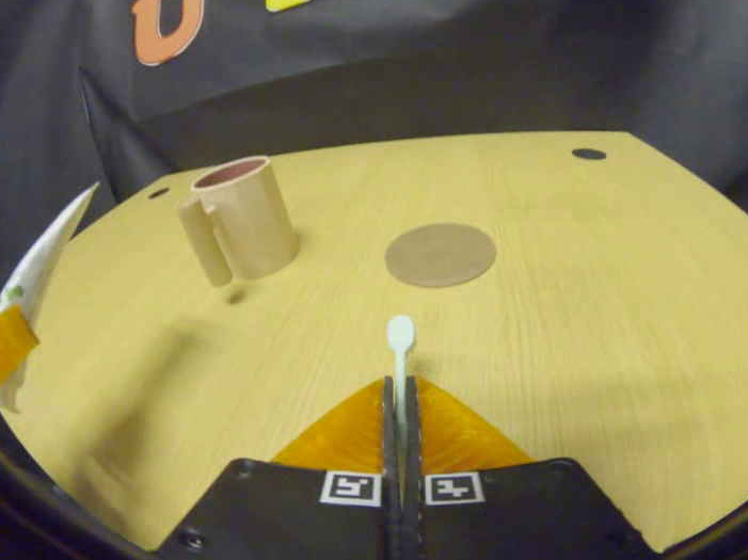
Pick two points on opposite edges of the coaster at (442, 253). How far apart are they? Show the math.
True size ≈ 9.4 cm
Opposite edges: (385, 255), (495, 255)
Apparent size = 495 - 385 = 110 px
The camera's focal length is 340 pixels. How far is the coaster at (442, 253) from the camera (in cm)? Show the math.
Depth = focal length × true size / apparent size = 340 × 9.4 / 110 = 29.1 cm
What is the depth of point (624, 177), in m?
0.37
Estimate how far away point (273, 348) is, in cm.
21.4
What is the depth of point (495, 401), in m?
0.16
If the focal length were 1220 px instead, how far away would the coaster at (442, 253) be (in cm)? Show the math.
Depth = focal length × true size / apparent size = 1220 × 9.4 / 110 = 104.3 cm
